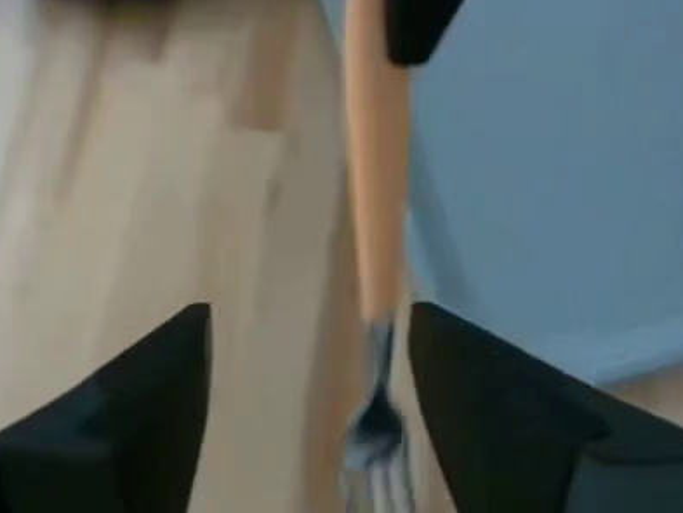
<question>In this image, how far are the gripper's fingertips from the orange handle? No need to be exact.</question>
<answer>8 cm</answer>
